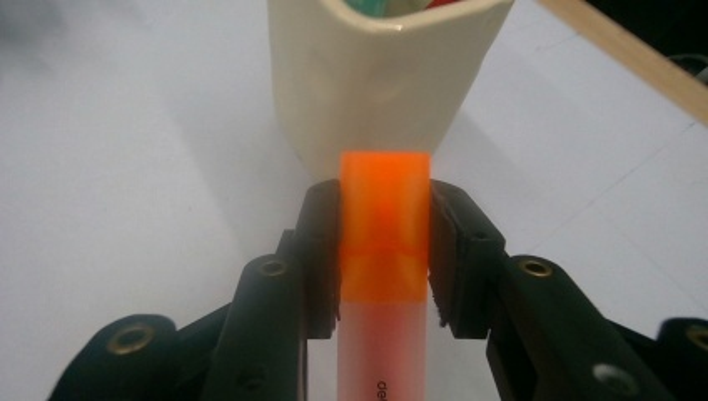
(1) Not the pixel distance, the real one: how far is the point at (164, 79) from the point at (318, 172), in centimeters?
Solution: 12.7 centimetres
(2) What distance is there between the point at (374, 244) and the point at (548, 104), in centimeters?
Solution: 24.6 centimetres
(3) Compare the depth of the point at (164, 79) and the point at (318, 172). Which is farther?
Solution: the point at (164, 79)
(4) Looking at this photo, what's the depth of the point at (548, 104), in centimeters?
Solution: 27.2 centimetres
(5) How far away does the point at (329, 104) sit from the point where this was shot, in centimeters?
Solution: 14.3 centimetres
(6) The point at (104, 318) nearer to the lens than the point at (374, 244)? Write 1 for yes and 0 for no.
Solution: 0
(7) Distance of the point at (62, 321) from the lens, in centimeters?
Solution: 15.4 centimetres
